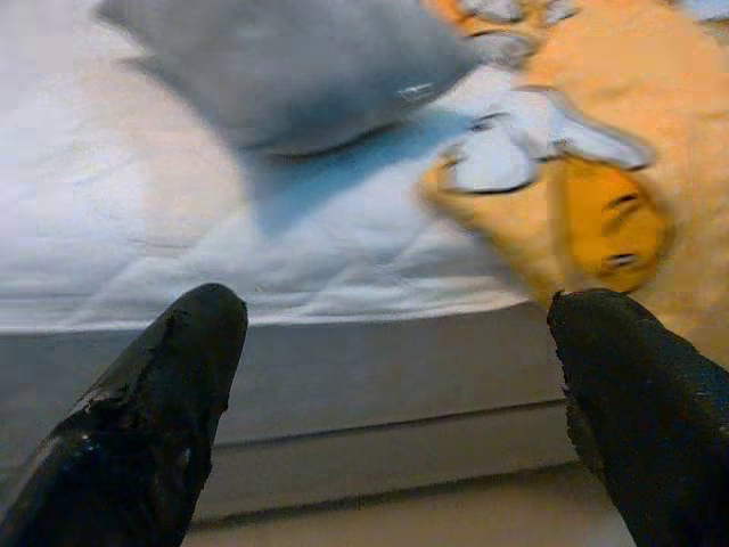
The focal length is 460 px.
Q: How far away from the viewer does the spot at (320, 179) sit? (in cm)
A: 43.5 centimetres
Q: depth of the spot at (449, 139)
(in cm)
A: 46.0 centimetres
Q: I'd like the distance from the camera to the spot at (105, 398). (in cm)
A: 6.1 centimetres
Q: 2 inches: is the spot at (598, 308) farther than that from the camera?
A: Yes
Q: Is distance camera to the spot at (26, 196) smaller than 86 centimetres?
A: Yes
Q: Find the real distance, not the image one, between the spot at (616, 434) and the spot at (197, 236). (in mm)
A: 379 millimetres
